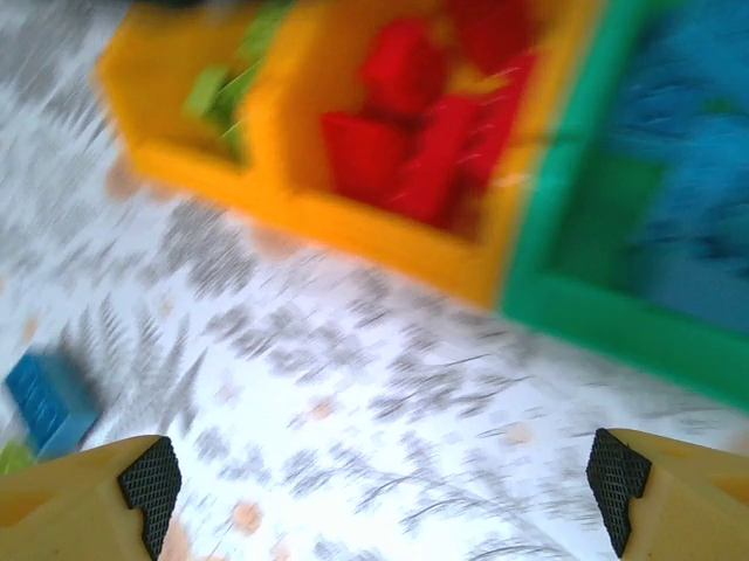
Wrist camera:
Query: Which is positioned farther from the gripper's fingertips, the blue lego at (48, 390) or the blue studded plastic brick at (708, 35)?
Result: The blue lego.
Query: From the teal-green open-topped plastic bin at (565, 291), is the blue lego at (48, 390) down or up in the frame?
Result: Down.
Query: To reach the blue lego at (48, 390), which way would the teal-green open-topped plastic bin at (565, 291) need to slide across the image, right or left?
Result: Left.
Query: To get the blue lego at (48, 390) over to the teal-green open-topped plastic bin at (565, 291), would it have to move closer to the camera or farther from the camera?
Result: Closer.
